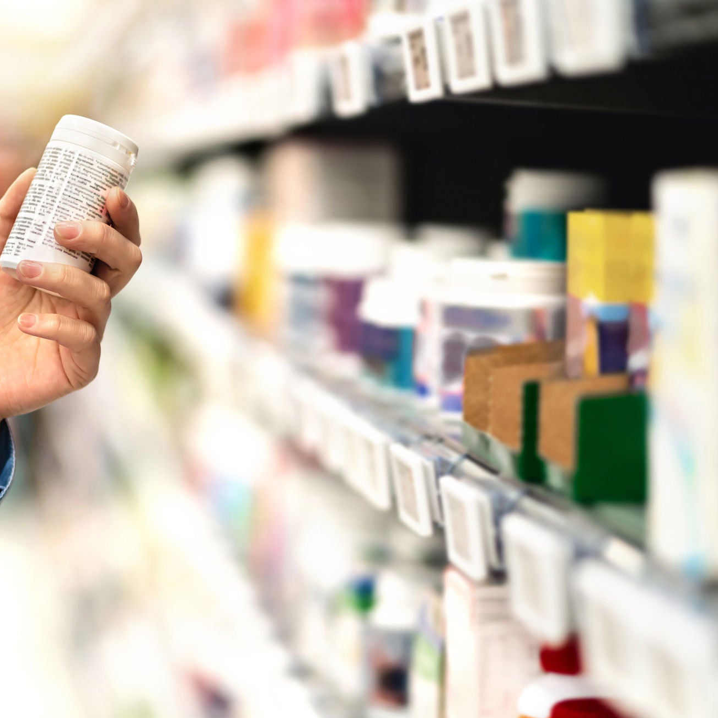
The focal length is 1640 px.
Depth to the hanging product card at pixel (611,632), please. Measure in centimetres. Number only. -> 71.9
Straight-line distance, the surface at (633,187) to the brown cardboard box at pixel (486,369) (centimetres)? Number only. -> 29.2
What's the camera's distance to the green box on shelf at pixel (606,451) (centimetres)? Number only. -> 80.2
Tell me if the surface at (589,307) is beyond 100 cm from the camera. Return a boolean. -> false
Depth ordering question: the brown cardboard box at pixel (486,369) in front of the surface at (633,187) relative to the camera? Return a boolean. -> true
